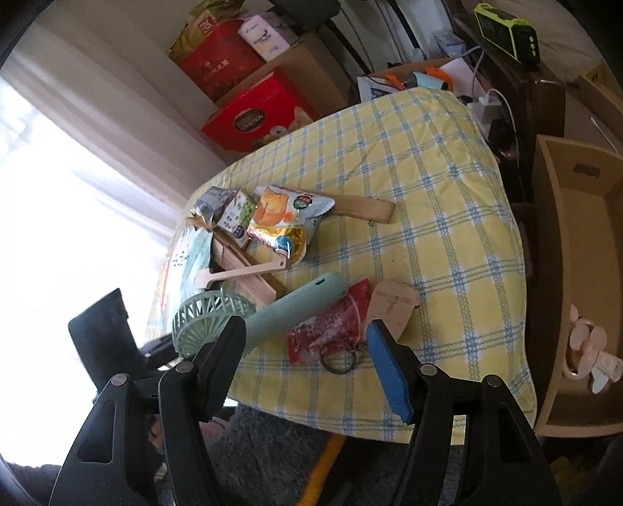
<question>Kindly provide the distance between pixel (466, 308) and pixel (414, 277).
A) 2.9 in
B) 1.8 in</question>
<answer>B</answer>
<question>Kindly provide the distance between pixel (363, 127) and pixel (348, 427).
A) 3.7 in
B) 12.7 in
C) 23.7 in
D) 6.8 in</question>
<answer>B</answer>
<question>Kindly provide the distance between pixel (264, 179) and pixel (289, 396).
A) 19.3 in
B) 31.0 in
C) 12.0 in</question>
<answer>C</answer>
<question>Give me the range from the camera to pixel (414, 277).
A) 6.5 in
B) 9.4 in
C) 13.7 in
D) 19.9 in</question>
<answer>A</answer>
<question>Pixel (466, 308) and pixel (264, 179): which one is nearer to the camera?
A) pixel (466, 308)
B) pixel (264, 179)</question>
<answer>A</answer>
<question>Please tell me the depth of pixel (488, 236) as seen from the camera.
A) 2.9 in
B) 5.5 in</question>
<answer>B</answer>
<question>Pick the nearer of pixel (289, 396) and pixel (363, 127).
A) pixel (289, 396)
B) pixel (363, 127)</question>
<answer>A</answer>
